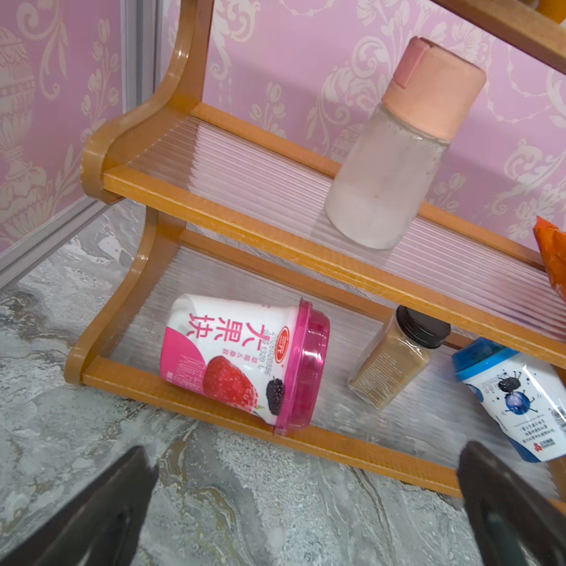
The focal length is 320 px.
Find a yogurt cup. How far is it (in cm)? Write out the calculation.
Position in the image: (242, 352)
Opposite edges: (163, 340), (321, 372)
Size in the image = √((321 − 163)² + (372 − 340)²) = 161 px
True size ≈ 11.3 cm
Depth = focal length × true size / size in the image = 320 × 11.3 / 161 = 22.5 cm
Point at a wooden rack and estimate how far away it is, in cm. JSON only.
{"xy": [157, 154], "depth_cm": 21.5}
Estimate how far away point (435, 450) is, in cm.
31.7
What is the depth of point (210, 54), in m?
0.437
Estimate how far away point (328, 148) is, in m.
0.483
